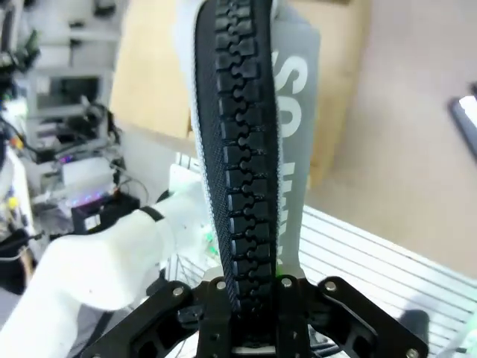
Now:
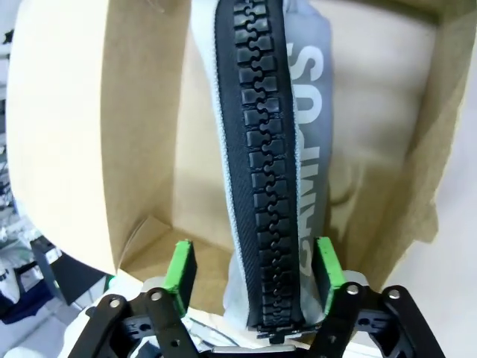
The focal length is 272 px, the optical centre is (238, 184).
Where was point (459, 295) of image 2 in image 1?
[421, 179]
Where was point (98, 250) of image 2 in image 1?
[181, 116]
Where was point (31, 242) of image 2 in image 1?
[72, 209]
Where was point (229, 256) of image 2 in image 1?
hidden
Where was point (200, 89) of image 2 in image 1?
hidden
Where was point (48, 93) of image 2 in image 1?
[168, 29]
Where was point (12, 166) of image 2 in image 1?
[118, 81]
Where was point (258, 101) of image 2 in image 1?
moved
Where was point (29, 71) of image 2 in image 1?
[151, 19]
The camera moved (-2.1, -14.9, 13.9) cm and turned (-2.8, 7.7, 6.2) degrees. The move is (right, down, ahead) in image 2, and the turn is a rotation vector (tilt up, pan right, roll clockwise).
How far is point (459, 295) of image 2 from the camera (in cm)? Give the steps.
In image 1: (421, 179)
Lens distortion: too large to triangulate
Depth ~ 18.0 cm
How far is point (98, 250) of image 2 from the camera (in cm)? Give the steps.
In image 1: (181, 116)
Lens distortion: too large to triangulate
Depth ~ 19.4 cm
